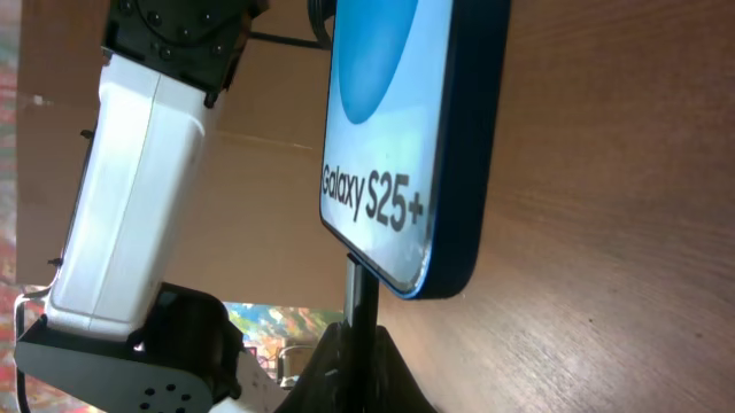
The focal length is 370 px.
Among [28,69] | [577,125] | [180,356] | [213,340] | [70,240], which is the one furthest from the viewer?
[28,69]

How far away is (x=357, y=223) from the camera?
0.242 ft

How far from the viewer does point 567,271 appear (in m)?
0.328

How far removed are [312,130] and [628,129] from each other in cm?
63.3

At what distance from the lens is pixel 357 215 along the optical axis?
0.074m

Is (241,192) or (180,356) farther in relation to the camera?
(241,192)

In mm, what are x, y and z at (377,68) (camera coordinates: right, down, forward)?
(2, -25, 68)

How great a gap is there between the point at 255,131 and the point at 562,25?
1.975 ft

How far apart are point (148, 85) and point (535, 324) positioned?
14.53 inches

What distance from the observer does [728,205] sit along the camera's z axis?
0.220m

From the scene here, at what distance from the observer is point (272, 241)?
857 millimetres

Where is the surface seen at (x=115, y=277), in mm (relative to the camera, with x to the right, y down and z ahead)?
(-159, 46, 236)

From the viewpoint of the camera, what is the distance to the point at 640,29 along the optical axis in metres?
0.289

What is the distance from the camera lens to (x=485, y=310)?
0.438 meters

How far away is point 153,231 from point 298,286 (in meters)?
0.687

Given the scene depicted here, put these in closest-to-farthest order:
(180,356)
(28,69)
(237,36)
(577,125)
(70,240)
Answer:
(237,36)
(70,240)
(180,356)
(577,125)
(28,69)

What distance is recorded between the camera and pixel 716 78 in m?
0.236

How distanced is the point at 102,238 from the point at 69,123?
65.0 centimetres

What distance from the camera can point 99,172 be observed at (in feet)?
0.703

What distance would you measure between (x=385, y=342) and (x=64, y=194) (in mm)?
883

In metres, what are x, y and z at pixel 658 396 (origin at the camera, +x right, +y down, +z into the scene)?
(0.194, 0.126, 0.244)

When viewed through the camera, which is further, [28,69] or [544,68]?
[28,69]

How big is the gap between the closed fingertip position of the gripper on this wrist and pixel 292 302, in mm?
847

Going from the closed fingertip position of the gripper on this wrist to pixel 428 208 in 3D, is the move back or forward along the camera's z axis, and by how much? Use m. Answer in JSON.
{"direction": "back", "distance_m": 0.048}

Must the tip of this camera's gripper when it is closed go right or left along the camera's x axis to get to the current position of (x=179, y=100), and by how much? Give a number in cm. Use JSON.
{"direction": "left", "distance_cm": 10.4}

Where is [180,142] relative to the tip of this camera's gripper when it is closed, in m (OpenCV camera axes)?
(-0.108, -0.072, 0.123)
